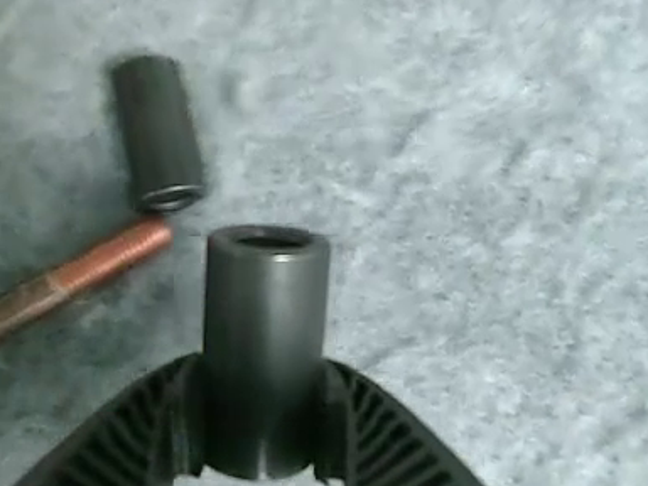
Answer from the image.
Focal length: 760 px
Prompt: Is the spot at [353, 280] more distant from the camera than 13 inches?
Response: No

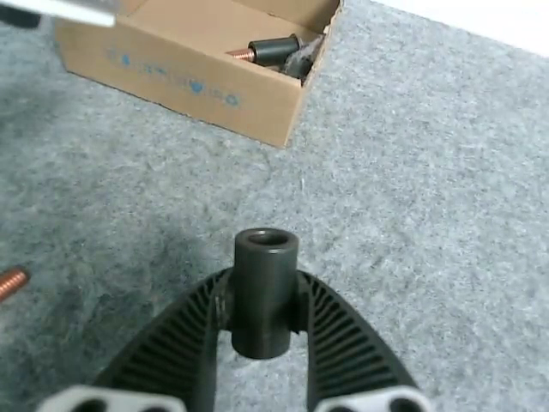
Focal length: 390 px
Prompt: Is the spot at [340, 33] more distant from the camera than 6 inches?
Response: Yes

